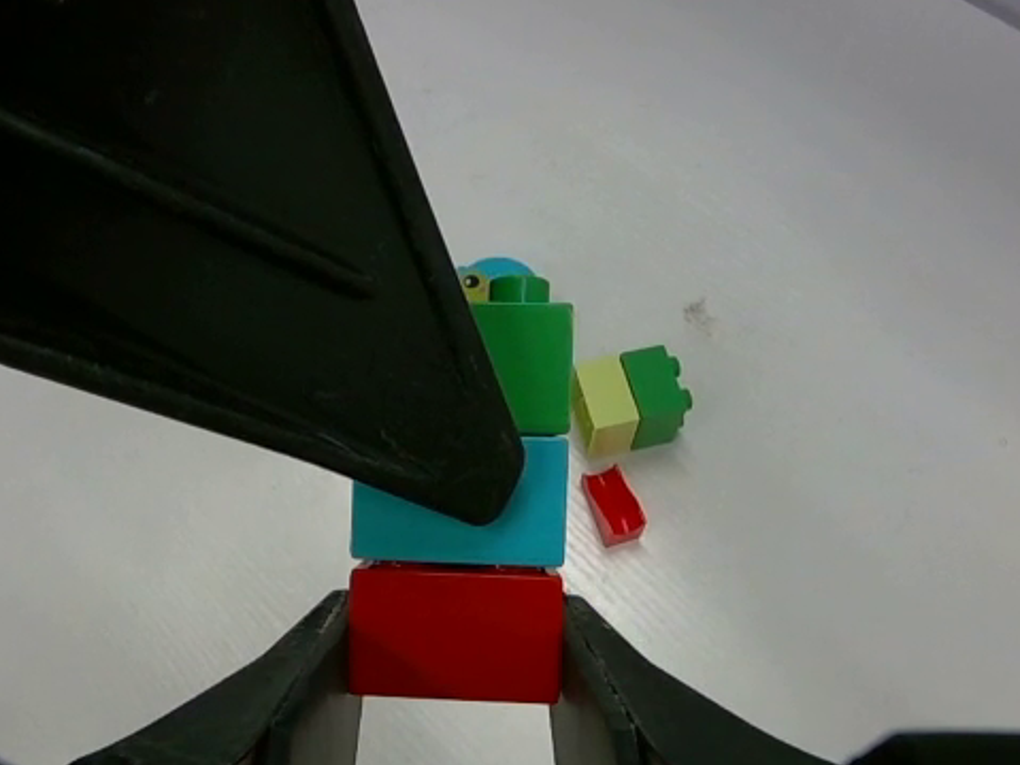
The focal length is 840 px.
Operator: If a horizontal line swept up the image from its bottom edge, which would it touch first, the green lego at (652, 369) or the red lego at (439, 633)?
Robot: the red lego
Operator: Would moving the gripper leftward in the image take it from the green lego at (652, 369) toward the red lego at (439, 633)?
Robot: yes
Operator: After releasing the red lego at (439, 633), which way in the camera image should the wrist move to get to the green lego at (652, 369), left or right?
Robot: right
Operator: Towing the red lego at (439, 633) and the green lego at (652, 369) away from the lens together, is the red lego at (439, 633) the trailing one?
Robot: yes
